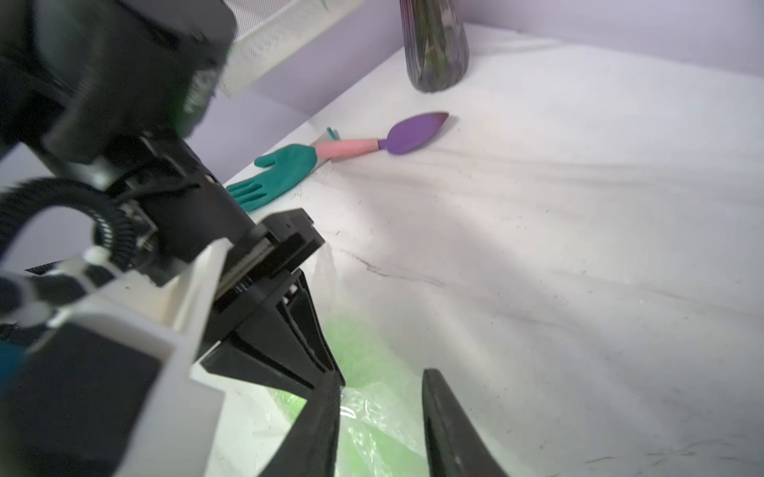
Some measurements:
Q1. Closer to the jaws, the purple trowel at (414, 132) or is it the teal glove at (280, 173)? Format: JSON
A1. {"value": "purple trowel"}

